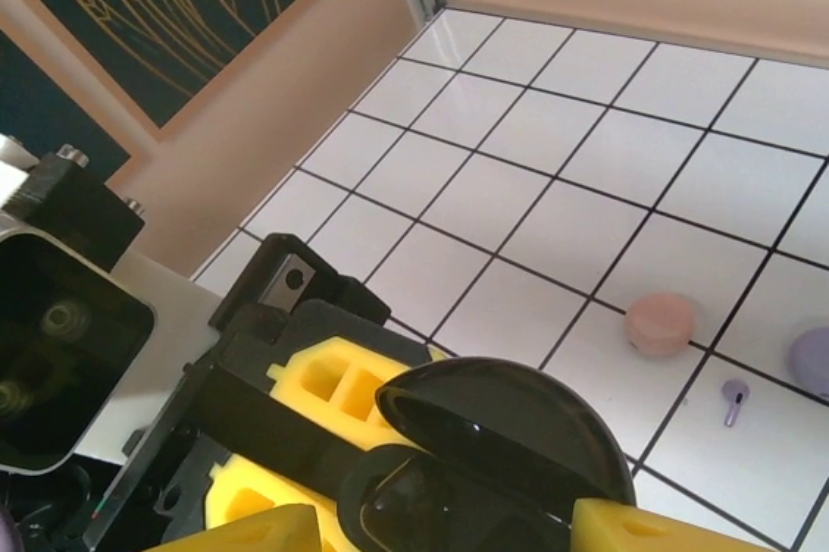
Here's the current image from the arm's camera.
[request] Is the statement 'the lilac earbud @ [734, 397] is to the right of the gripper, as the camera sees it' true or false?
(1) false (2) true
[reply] (2)
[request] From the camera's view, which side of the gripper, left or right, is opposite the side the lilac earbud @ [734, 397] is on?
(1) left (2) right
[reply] (1)
